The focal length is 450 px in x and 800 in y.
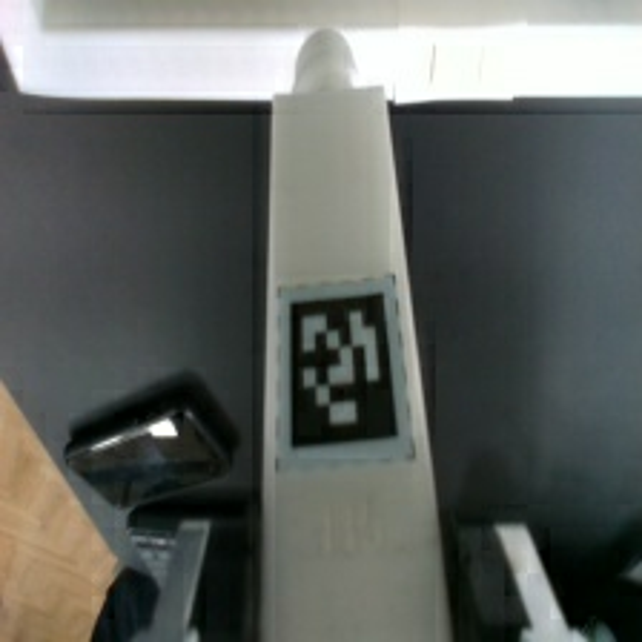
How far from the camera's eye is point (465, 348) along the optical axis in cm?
33.2

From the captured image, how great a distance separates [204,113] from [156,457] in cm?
23.5

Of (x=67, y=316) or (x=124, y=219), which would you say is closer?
(x=124, y=219)

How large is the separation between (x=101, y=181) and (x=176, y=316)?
78 mm

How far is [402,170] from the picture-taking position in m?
0.26

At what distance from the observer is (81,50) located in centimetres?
19.9

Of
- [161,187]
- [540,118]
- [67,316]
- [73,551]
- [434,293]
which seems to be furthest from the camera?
[73,551]

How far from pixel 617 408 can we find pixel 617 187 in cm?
14.6

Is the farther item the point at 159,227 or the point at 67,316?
the point at 67,316

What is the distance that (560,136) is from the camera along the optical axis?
0.24 m

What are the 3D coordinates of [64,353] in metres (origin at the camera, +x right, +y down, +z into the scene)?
(-0.209, 0.017, 0.363)

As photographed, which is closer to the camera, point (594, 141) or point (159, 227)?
point (594, 141)

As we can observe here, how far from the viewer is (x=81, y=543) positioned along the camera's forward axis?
6.719 ft

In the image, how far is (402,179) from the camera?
260 millimetres

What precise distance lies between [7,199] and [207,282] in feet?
0.42

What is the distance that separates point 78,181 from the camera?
10.89 inches

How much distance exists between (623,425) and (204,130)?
348 millimetres

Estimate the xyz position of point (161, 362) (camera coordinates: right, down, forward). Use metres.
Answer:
(-0.130, 0.021, 0.361)

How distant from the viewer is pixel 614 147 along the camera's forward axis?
0.24 metres

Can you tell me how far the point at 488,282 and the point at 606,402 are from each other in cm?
13.7

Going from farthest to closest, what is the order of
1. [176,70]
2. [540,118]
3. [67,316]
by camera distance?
[67,316], [540,118], [176,70]

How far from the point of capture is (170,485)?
44.2 cm

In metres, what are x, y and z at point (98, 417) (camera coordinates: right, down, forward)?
(-0.203, 0.051, 0.407)
